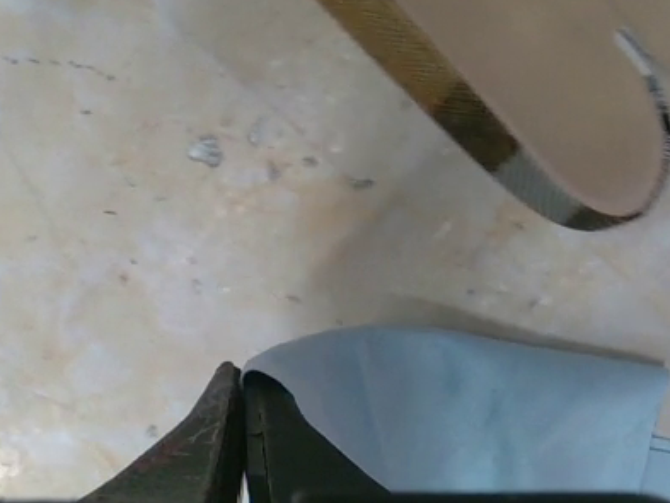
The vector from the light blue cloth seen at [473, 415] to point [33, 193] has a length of one hundred forty millimetres.
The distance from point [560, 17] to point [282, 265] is ninety-three millimetres.
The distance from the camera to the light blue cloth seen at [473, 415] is one hundred eighty-three millimetres.
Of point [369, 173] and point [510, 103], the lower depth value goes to point [510, 103].
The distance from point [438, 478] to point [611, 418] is forty-nine millimetres.
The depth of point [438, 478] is one hundred eighty-six millimetres.
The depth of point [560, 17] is one hundred sixty-eight millimetres.
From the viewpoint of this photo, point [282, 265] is one hundred eighty-eight millimetres away.
